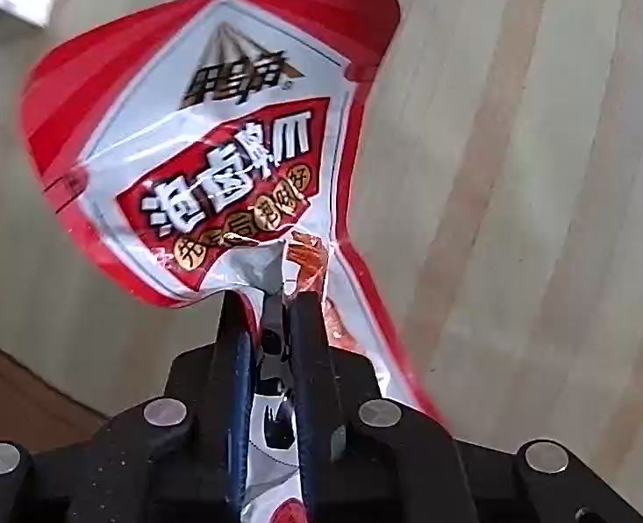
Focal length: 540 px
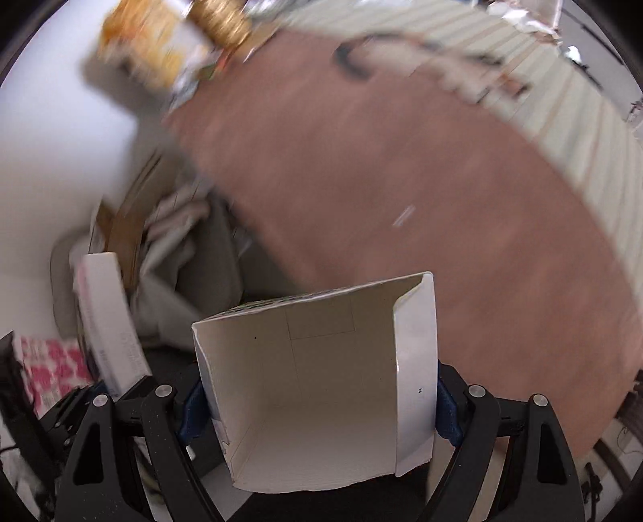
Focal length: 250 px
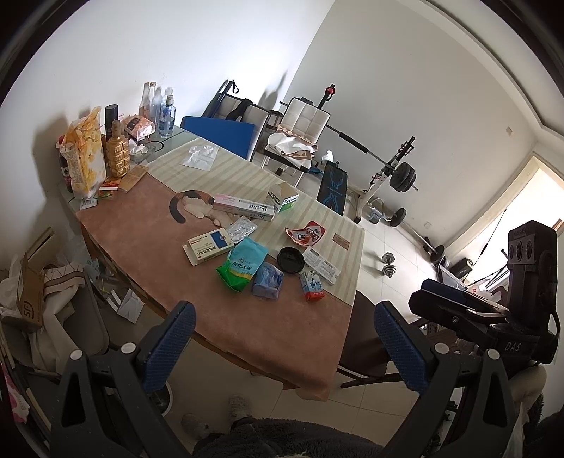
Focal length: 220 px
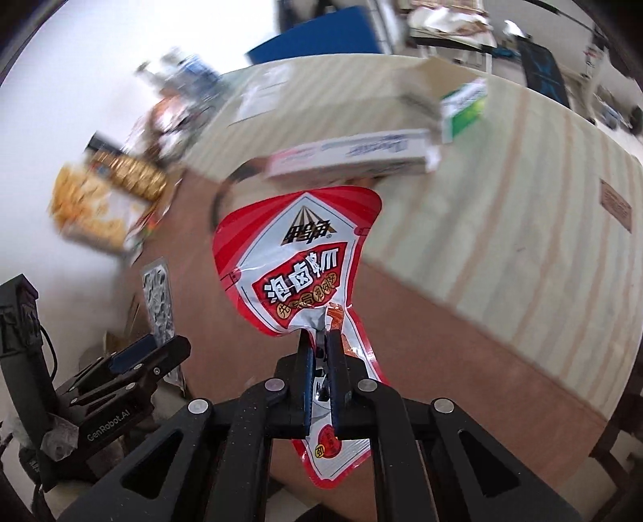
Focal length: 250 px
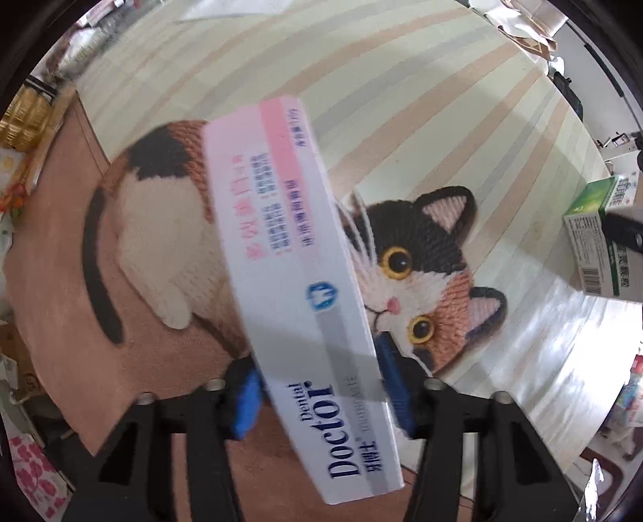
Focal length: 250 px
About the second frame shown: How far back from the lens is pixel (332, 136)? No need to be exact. Roughly 9in from the viewpoint.
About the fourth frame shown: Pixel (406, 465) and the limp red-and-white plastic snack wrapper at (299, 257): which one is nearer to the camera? Looks like pixel (406, 465).
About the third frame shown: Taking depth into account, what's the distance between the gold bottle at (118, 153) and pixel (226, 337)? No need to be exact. Somewhere around 27in.
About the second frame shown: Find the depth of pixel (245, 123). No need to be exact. About 11in from the camera.
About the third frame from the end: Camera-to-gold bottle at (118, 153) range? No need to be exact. Its depth is about 21in.
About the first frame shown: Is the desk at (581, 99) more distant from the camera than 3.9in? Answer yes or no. Yes
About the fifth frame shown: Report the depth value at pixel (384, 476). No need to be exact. Estimated at 4in.
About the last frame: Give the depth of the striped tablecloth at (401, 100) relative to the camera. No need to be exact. The striped tablecloth at (401, 100) sits about 5in away.
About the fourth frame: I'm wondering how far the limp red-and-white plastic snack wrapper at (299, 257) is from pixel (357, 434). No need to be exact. 3in
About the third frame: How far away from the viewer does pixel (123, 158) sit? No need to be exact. It's 22in away.
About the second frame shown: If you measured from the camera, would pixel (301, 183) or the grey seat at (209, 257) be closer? That would be pixel (301, 183).
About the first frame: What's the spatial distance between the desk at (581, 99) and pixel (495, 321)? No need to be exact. Roughly 4in.
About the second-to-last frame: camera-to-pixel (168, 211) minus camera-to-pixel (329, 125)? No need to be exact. I'd say 6in.
